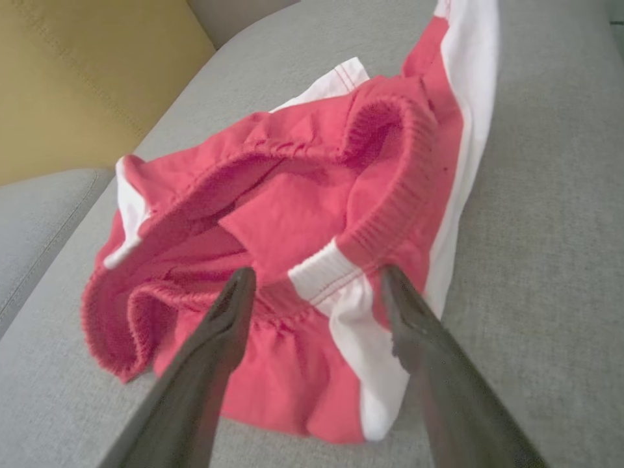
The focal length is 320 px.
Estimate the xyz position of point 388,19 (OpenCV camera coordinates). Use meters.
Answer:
(0.078, -0.219, 0.326)

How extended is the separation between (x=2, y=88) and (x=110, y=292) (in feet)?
1.935

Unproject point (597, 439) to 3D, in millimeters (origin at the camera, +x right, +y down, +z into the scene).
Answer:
(101, 73, 102)

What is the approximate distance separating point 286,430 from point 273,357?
1.16 inches

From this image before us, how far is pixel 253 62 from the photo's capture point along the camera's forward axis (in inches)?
15.80

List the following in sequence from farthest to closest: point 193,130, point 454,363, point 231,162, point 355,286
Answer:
point 193,130, point 231,162, point 355,286, point 454,363

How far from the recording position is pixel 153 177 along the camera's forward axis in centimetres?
17.8

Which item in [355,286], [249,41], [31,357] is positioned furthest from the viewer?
[249,41]

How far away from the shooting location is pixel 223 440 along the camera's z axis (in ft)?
0.437

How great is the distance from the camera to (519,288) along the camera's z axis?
0.137 m

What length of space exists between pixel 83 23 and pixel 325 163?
52.9 cm

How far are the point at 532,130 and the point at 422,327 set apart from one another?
17.3 cm

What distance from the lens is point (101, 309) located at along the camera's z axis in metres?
0.152

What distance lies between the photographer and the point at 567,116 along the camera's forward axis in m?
0.188

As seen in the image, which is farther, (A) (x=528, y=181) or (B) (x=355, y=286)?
(A) (x=528, y=181)

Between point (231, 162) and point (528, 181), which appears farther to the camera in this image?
point (528, 181)

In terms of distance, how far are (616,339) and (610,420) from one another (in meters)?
0.032

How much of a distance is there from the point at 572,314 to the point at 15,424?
319 mm

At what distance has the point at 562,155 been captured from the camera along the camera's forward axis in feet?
0.565

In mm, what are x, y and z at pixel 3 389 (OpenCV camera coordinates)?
(-228, 115, 220)

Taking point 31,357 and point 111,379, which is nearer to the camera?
point 111,379

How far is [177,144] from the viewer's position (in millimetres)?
338

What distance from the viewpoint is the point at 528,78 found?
0.701 ft
